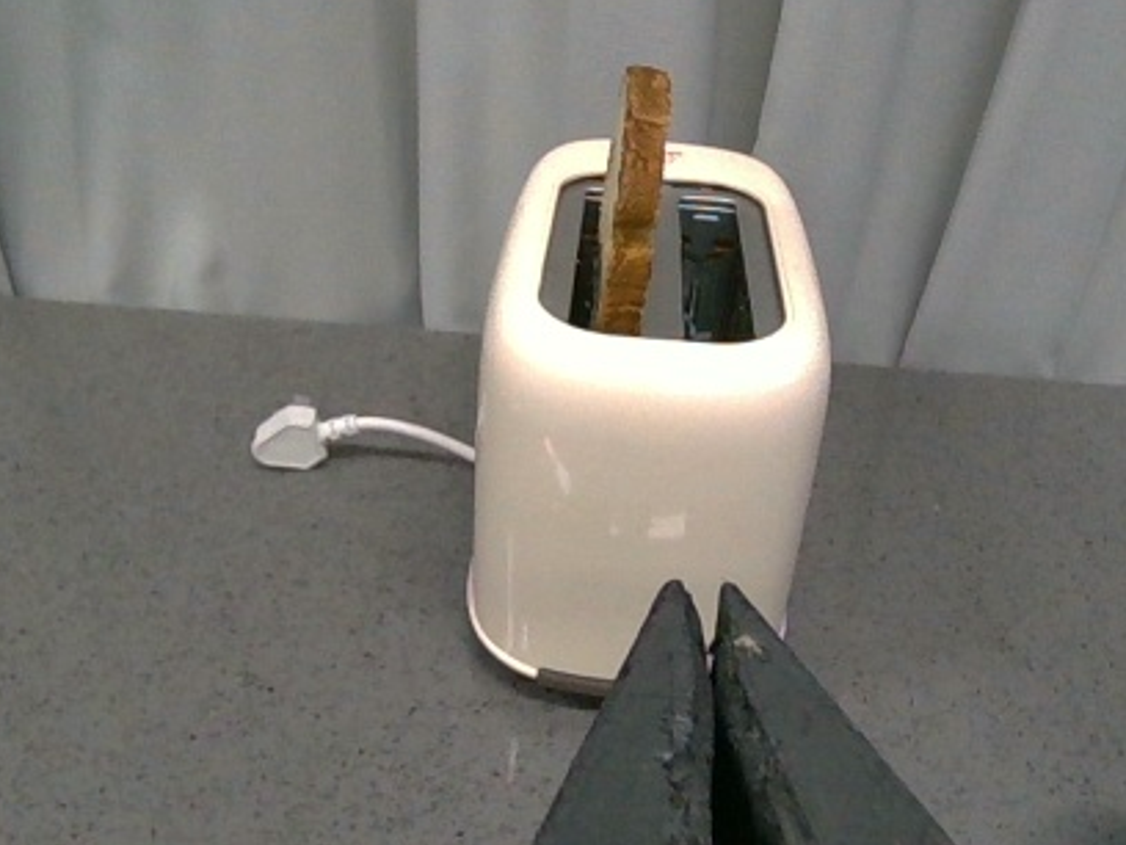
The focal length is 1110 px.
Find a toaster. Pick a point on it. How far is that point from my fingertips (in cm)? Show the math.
Where the fingertips would meet: pixel (695, 622), depth ~ 10.2 cm
Toaster: pixel (649, 459), depth ~ 38.4 cm
Forward = object depth - fingertip depth = 38.4 - 10.2 = 28.2 cm
Right of the fingertips ~ 1.3 cm
Down from the fingertips ~ -0.5 cm
Straight-line distance = sqrt(forward**2 + right**2 + down**2) = sqrt(28.2**2 + 1.3**2 + (-0.5)**2) = 28.2 cm
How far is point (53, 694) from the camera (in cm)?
44.9
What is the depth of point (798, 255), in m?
0.45
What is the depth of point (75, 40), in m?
0.64
